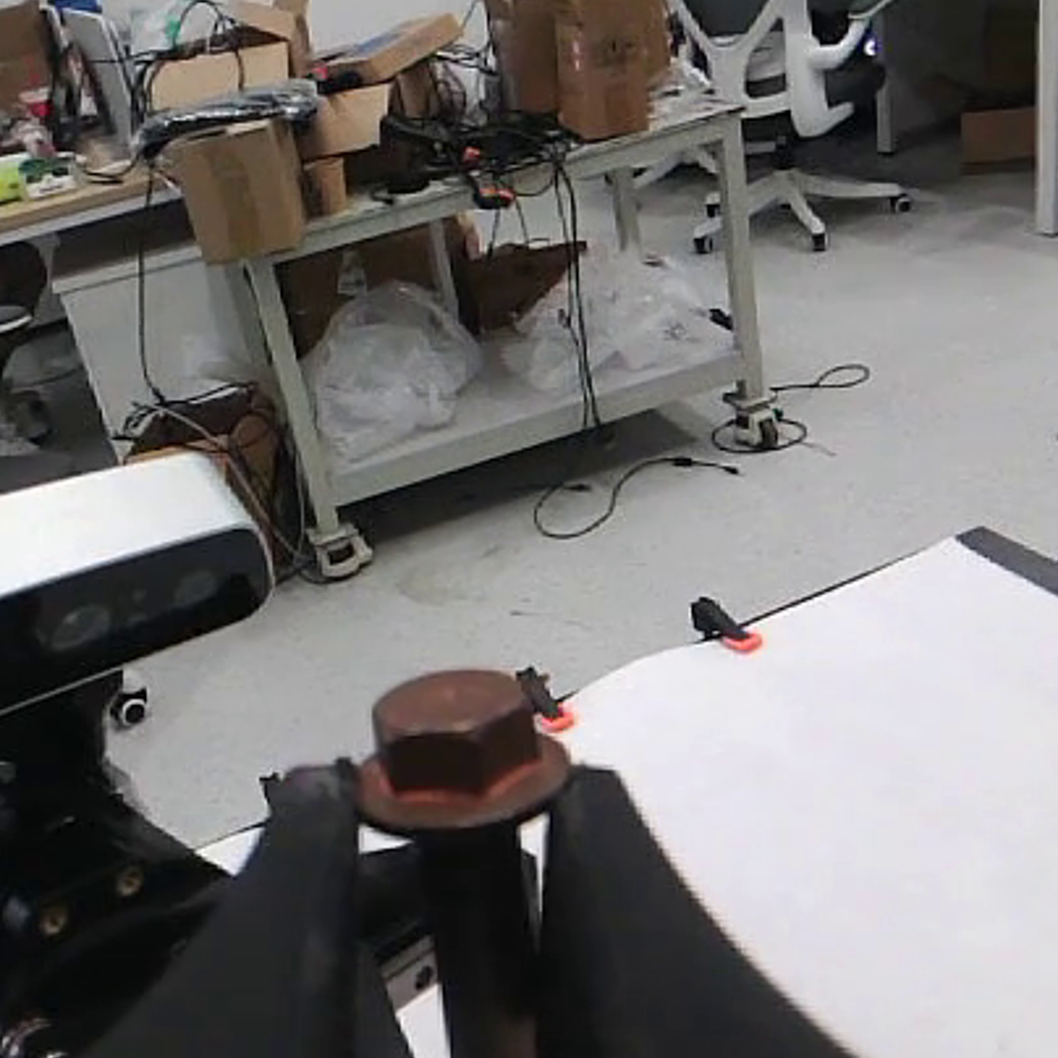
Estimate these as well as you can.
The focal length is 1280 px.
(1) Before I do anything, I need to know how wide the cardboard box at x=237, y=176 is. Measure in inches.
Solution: 8 in
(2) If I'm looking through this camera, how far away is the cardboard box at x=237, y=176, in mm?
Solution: 2098 mm
